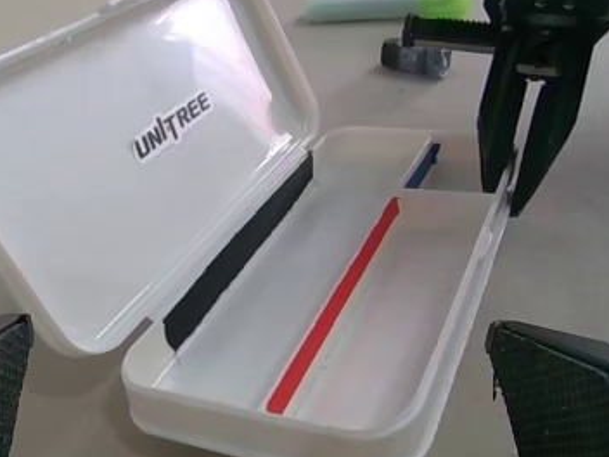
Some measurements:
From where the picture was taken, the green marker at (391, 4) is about forty-nine centimetres away.
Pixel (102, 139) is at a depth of twenty-one centimetres.
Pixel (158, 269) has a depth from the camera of twenty-two centimetres.
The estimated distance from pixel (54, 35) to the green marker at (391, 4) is thirty-four centimetres.
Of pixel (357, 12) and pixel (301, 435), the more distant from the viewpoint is pixel (357, 12).
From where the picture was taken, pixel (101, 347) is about eighteen centimetres away.
